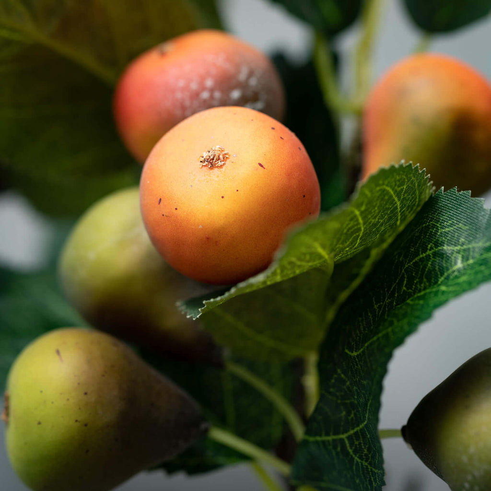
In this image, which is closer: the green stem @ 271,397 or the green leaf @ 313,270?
The green leaf.

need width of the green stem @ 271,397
3 millimeters.

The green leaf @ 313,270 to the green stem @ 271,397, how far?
58 millimeters.

